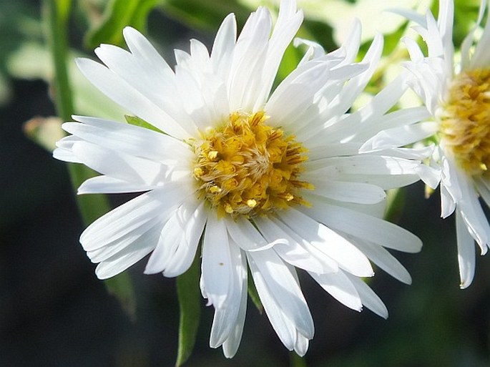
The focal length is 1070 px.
(1) Compute the depth of the yellow disc floret near 249,167 in camera coordinates.
Solution: Its depth is about 10.3 centimeters.
(2) Compute the depth of the long white petal near 365,227 in camera coordinates.
Solution: Its depth is about 10.0 centimeters.
(3) Compute the depth of the narrow green leaf near 254,293 in camera coordinates.
Solution: Its depth is about 9.8 centimeters.
(4) Compute the depth of the white petal near 129,139 in camera coordinates.
Solution: Its depth is about 9.3 centimeters.
